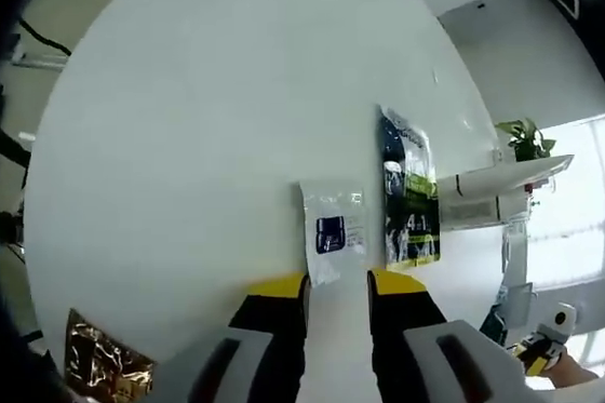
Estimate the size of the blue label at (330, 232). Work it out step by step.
Real span ~ 2.3 cm
Opposite edges: (330, 217), (330, 252)
Span in pixels = 252 - 217 = 35 px
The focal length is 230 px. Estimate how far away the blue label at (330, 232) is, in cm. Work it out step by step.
Distance = focal length * real span / span in pixels = 230 * 2.3 / 35 = 15.1 cm
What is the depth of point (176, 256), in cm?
7.9
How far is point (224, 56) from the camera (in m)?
0.113
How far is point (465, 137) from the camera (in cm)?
49.0
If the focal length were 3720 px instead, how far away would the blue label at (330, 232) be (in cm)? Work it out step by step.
Distance = focal length * real span / span in pixels = 3720 * 2.3 / 35 = 244.5 cm
